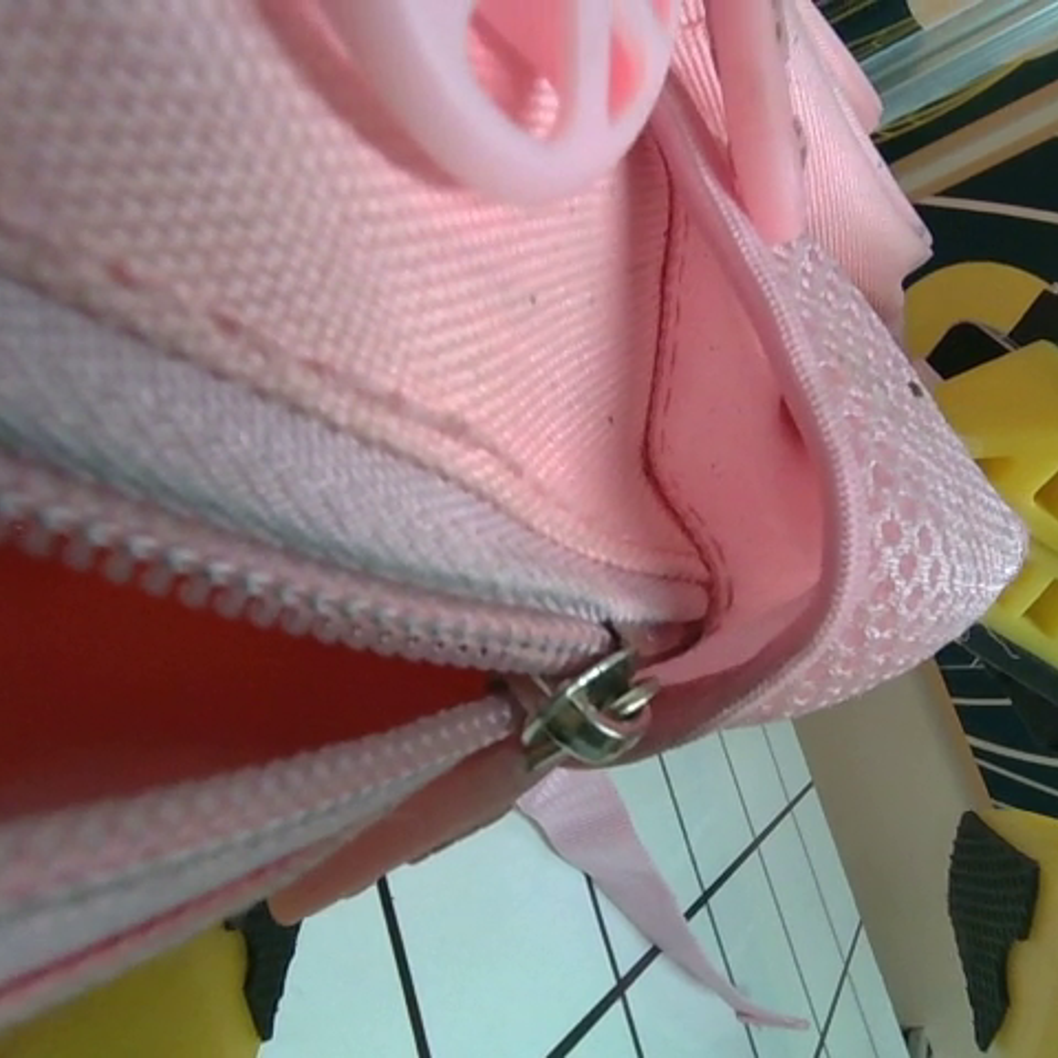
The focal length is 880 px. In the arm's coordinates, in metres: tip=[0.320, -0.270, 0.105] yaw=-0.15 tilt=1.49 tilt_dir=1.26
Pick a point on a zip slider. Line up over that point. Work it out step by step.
Zip slider: at (585, 717)
Where the gripper would land: (18, 1037)
Gap right in the image ≈ -0.034 m, after correcting for the viewing angle (in raw pixels, the point is right of the landing spot)
Gap up in the image ≈ -0.012 m, after correcting for the viewing angle (in raw pixels, the point is above the landing spot)
Image right, in the arm's axes = (cos(yaw), sin(yaw)) = (cos(-0.15), sin(-0.15)) = (0.989, -0.149)
Image up, in the arm's axes = (-sin(yaw), cos(yaw)) = (0.149, 0.989)
Move = gap right × image right + gap up × image up = -0.034 × (0.989, -0.149) + (-0.012) × (0.149, 0.989) = (-0.035, -0.007) m
New position = tip + move = (0.320, -0.270) + (-0.035, -0.007) = (0.285, -0.277) m
Distance to move = √((-0.035)² + (-0.007)²) = 0.036 m
Lined up before the move (within 0.02 m)? 0.036 ≥ 0.02, so no
